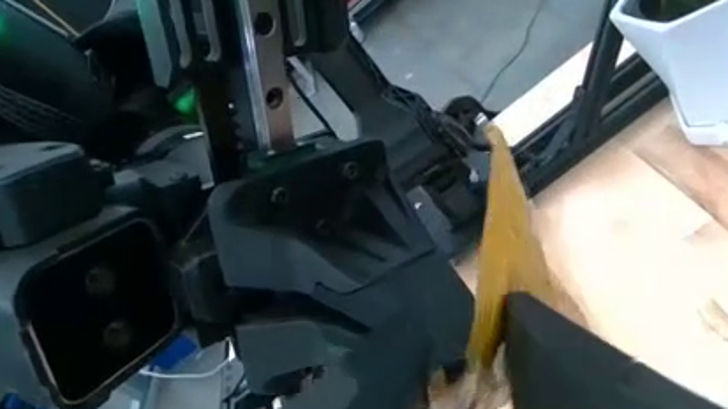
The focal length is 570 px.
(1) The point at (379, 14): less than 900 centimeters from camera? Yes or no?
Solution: yes
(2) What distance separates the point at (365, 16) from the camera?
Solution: about 436.3 centimeters
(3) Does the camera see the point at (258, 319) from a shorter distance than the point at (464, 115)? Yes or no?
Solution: yes
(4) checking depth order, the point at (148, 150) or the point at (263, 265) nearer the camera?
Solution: the point at (263, 265)
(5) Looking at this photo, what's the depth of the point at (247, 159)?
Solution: about 16.8 centimeters
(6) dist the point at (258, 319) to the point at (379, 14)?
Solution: about 454.9 centimeters
